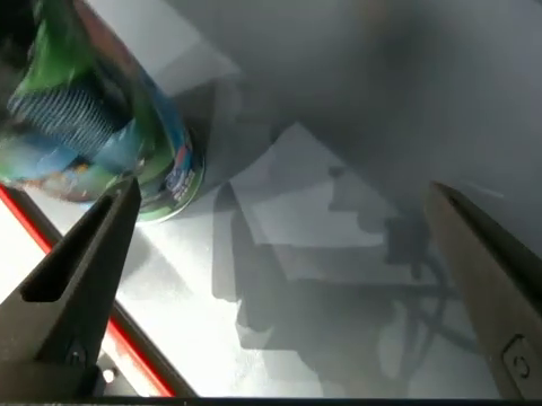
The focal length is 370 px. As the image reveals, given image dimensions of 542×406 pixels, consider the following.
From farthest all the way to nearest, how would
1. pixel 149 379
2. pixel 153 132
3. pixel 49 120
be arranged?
1. pixel 149 379
2. pixel 153 132
3. pixel 49 120

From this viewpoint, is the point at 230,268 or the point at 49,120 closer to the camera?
the point at 49,120

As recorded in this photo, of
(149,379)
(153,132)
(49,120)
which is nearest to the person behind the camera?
(49,120)

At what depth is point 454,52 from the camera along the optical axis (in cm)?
23.4

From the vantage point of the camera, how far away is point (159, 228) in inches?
8.37

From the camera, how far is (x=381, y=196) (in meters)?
0.22

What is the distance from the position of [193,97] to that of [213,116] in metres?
0.02

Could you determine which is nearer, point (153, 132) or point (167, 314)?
point (153, 132)

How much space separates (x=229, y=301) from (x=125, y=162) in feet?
0.35

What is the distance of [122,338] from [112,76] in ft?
0.51

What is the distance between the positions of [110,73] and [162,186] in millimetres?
64

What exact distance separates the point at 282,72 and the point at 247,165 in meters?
0.07

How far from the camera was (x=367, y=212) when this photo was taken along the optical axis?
8.41 inches

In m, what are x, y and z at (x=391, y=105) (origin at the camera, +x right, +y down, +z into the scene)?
(0.074, -0.060, 0.228)

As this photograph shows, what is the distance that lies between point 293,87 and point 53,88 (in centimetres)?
16.8

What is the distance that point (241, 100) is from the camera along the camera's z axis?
230 millimetres

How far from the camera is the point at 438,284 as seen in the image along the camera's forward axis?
20.4cm

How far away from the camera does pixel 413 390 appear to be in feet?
0.63

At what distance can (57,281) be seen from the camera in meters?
0.08

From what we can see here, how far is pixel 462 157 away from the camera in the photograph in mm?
220

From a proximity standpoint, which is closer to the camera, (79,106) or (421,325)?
(79,106)

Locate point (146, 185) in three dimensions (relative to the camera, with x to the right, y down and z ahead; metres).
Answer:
(-0.050, -0.007, 0.146)

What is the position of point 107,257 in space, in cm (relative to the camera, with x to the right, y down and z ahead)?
(-4.2, 1.4, 9.4)
